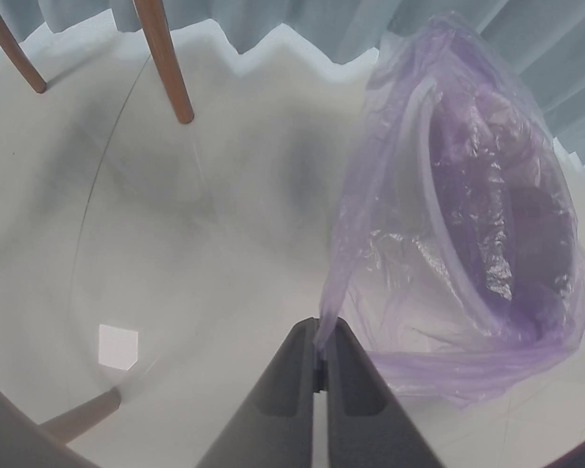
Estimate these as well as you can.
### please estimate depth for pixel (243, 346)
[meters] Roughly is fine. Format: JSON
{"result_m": 0.32}

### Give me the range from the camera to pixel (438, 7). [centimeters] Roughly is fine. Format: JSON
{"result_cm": 27}

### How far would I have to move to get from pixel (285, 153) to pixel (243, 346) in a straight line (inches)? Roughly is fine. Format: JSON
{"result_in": 11}

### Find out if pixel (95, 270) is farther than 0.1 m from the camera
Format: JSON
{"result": true}

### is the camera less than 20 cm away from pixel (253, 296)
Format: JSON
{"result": false}

